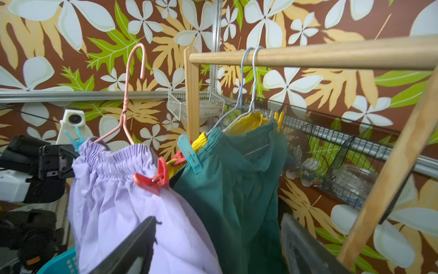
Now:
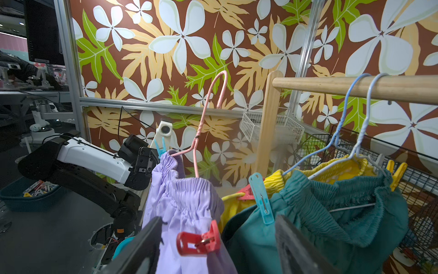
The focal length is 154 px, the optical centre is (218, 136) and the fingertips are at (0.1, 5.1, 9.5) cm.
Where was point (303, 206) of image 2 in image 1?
[222, 153]
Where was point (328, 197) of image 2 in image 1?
[240, 144]
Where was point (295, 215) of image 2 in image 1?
[217, 161]
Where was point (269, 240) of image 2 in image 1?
[201, 183]
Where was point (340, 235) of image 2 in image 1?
[249, 167]
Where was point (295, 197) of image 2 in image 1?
[215, 147]
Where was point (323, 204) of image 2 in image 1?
[237, 149]
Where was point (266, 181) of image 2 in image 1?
[194, 144]
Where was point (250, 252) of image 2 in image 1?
[188, 197]
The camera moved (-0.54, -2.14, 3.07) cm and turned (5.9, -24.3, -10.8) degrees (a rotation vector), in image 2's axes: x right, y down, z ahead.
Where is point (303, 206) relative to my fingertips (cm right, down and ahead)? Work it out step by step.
In image 1: (222, 153)
Lens distortion: small, but non-square pixels can throw off triangulation
Depth ≈ 20.1 cm
Right of the camera ≈ 11.2 cm
Down from the camera ≈ 8.5 cm
From the fingertips = (right, down, depth) - fingertips = (11.2, 8.5, 20.1) - (0.1, 5.1, 9.5) = (11.1, 3.4, 10.6) cm
Between the fingers? no
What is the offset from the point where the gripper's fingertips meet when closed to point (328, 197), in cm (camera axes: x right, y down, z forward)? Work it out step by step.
In image 1: (240, 144)
Lens distortion: small, but non-square pixels can throw off triangulation
Depth ≈ 25.1 cm
Right of the camera ≈ 18.0 cm
Down from the camera ≈ 9.2 cm
From the fingertips = (right, down, depth) - fingertips = (18.0, 9.2, 25.1) - (0.1, 5.1, 9.5) = (17.9, 4.1, 15.6) cm
Between the fingers? no
